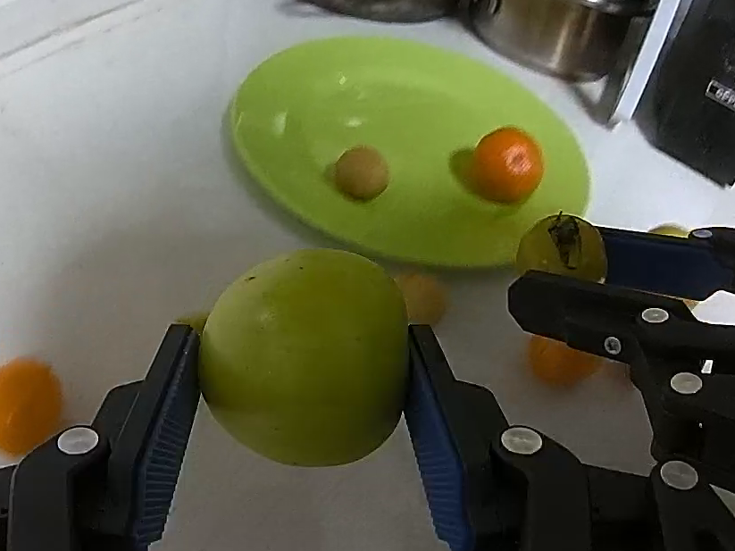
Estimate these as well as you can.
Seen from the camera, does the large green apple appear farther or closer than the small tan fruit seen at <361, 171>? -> closer
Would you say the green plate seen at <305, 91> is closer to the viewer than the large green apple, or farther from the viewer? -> farther
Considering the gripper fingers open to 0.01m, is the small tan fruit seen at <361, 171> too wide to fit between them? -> Yep
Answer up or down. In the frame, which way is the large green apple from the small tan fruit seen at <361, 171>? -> down
